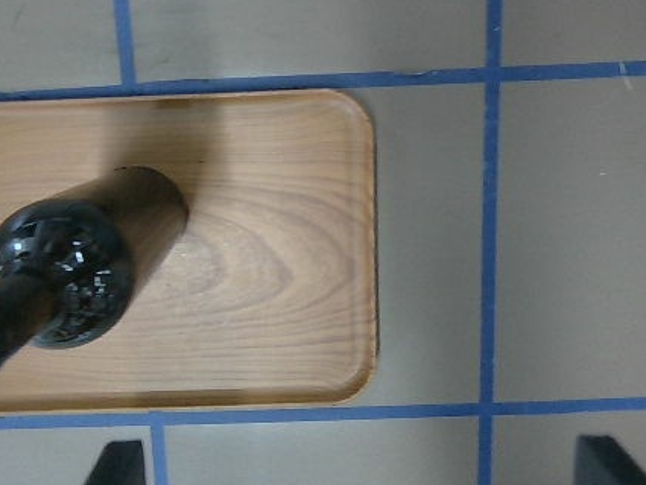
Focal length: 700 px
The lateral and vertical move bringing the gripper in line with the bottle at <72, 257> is 11.7 centimetres left and 1.5 centimetres up.
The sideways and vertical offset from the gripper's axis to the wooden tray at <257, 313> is 4.3 centimetres left and 5.7 centimetres down.
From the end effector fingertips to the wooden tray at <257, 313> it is 34.4 centimetres.
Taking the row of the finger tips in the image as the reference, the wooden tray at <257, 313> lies above it.
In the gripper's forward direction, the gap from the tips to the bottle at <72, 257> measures 16.4 centimetres.
